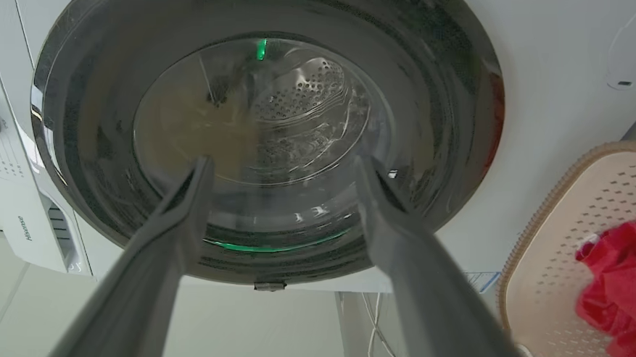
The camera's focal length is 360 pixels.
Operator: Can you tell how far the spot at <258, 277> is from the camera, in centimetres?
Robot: 54 cm
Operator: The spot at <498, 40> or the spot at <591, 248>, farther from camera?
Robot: the spot at <591, 248>
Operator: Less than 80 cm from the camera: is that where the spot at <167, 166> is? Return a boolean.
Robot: true
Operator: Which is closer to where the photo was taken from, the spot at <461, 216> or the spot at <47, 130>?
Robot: the spot at <47, 130>
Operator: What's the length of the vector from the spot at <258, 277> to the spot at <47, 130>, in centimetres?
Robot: 34 cm
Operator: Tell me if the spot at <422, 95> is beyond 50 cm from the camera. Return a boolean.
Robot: false
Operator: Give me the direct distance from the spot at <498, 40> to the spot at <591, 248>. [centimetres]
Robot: 31 cm
